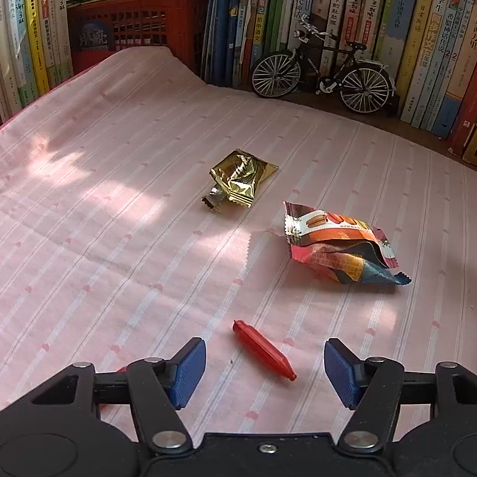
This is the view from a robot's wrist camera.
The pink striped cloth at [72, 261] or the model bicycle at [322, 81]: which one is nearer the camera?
the pink striped cloth
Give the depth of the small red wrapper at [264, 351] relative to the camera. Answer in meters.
about 0.173 m
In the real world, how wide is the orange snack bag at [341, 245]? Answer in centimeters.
about 4.2 cm
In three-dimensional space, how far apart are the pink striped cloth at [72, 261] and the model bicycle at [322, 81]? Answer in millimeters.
about 341 mm
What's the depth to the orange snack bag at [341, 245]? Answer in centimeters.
about 19.5 cm
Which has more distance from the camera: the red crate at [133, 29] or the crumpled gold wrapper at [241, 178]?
the red crate
